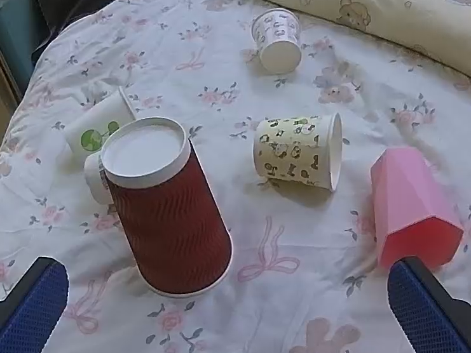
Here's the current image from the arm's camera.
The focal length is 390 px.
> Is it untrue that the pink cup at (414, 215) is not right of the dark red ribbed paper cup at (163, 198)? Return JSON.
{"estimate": "yes"}
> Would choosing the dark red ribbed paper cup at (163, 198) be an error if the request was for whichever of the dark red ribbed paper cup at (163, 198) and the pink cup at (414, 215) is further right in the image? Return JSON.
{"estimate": "yes"}
